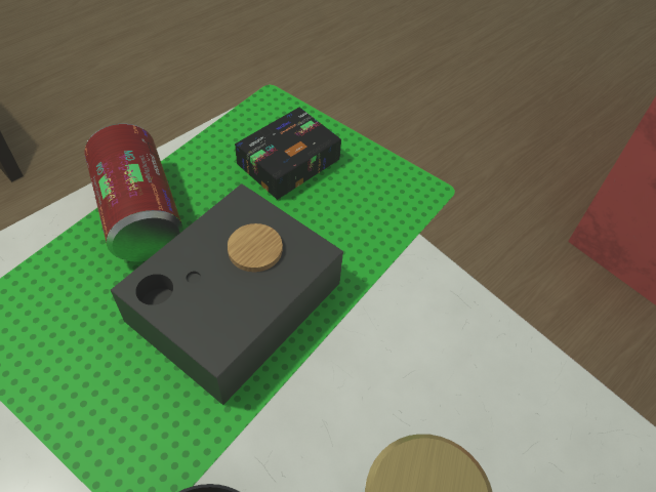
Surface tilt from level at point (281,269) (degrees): 1
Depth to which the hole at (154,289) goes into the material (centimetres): 2
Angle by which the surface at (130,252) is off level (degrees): 90
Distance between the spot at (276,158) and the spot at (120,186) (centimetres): 15
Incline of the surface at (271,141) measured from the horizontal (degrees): 0
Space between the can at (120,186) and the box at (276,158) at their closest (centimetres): 7
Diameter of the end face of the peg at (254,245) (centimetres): 5
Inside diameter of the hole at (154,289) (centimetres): 3
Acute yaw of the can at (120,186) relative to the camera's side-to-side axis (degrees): 68
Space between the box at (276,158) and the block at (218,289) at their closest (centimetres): 4
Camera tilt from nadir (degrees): 37
